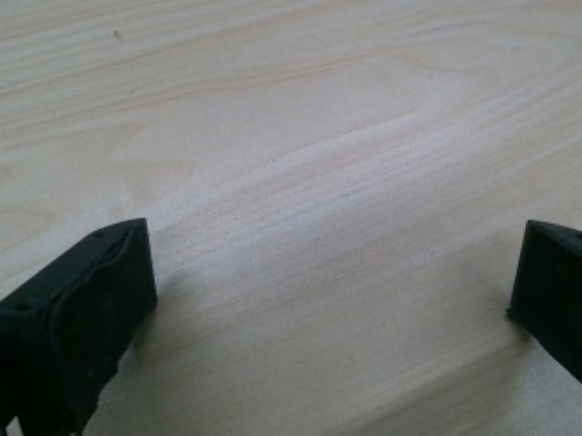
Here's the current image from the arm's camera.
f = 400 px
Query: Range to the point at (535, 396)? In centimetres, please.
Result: 9
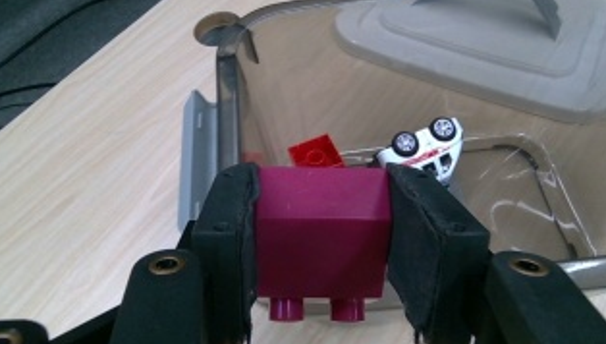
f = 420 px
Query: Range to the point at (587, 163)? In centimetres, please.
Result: 31
